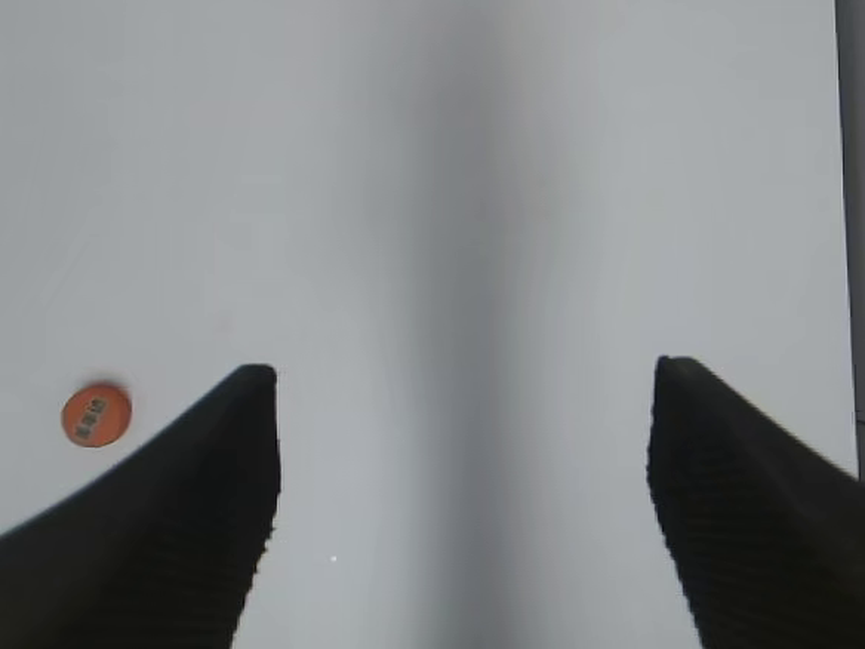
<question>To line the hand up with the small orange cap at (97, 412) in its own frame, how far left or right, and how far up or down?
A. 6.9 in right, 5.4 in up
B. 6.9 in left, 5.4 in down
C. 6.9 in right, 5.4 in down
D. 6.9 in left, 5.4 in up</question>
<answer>B. 6.9 in left, 5.4 in down</answer>
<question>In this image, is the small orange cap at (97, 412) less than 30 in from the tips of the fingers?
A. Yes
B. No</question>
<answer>A. Yes</answer>
